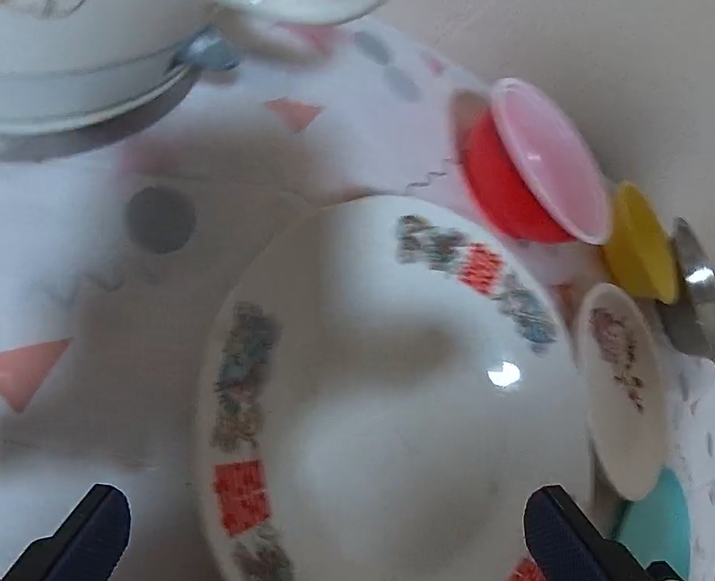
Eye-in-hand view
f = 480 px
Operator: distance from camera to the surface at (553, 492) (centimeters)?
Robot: It's roughly 9.4cm from the lens.
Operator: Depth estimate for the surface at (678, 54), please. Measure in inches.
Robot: Close to 12.7in.
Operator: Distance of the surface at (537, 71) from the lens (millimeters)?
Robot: 369mm from the camera.
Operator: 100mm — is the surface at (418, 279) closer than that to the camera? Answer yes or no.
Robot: no
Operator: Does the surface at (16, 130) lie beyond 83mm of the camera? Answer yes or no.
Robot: yes
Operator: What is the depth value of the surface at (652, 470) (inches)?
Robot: It's about 11.8in away.
